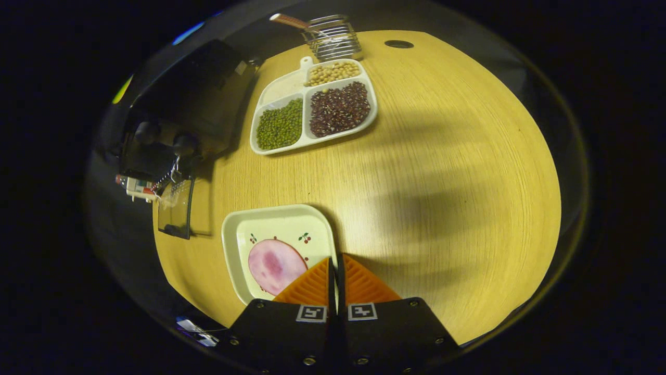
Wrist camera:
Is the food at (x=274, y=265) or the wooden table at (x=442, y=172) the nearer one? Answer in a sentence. Measured from the camera, the closer of the food at (x=274, y=265) and the wooden table at (x=442, y=172) is the wooden table.
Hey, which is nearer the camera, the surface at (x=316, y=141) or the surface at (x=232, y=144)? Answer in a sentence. Between the surface at (x=232, y=144) and the surface at (x=316, y=141), the nearer to the camera turns out to be the surface at (x=316, y=141).
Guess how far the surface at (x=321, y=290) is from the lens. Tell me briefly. The depth of the surface at (x=321, y=290) is 9cm.
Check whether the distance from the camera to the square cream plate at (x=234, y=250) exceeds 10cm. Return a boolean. True
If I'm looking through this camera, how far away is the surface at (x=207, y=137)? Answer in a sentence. As far as I can tell, the surface at (x=207, y=137) is 16cm from the camera.
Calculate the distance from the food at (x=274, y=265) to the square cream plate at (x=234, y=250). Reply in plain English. Straight-line distance, the food at (x=274, y=265) to the square cream plate at (x=234, y=250): 7cm.
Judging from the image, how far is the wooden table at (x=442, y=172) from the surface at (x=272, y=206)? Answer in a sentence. distance from the wooden table at (x=442, y=172) to the surface at (x=272, y=206) is roughly 18cm
